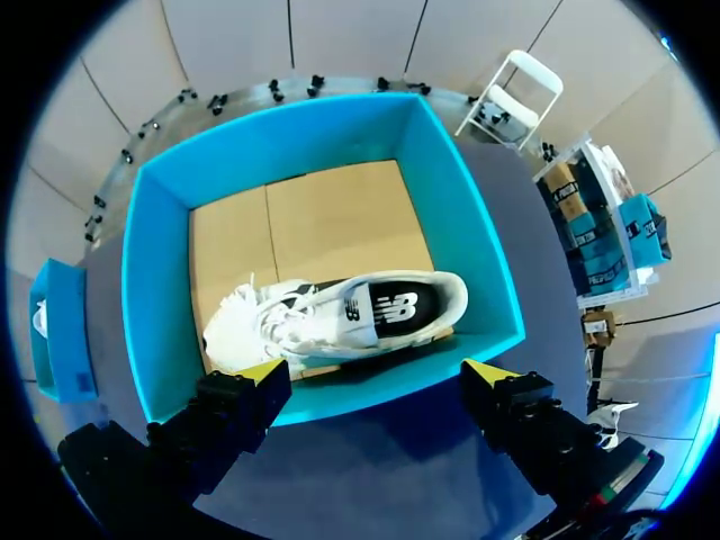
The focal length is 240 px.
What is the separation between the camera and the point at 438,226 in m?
0.29

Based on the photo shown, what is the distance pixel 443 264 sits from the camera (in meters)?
0.30

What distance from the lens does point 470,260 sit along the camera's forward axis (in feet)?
0.78

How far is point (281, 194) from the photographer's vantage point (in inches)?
12.46

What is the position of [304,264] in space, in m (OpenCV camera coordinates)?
(-0.094, -0.016, 0.302)

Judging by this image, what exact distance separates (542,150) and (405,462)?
2.52 m

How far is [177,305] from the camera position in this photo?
8.98 inches

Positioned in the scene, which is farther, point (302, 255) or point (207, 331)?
point (302, 255)

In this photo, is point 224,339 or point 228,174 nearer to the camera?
point 224,339

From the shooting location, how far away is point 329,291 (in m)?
0.20

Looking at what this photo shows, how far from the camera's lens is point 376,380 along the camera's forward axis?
0.19 metres

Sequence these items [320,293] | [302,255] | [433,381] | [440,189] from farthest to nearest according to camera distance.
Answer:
[302,255] → [440,189] → [320,293] → [433,381]

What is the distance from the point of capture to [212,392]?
2.11 inches

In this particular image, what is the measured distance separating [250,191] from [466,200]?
301mm

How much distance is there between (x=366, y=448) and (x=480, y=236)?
0.30 meters

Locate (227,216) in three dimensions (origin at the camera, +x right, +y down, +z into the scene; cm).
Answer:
(-22.1, -9.0, 29.7)

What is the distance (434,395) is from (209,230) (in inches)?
15.98
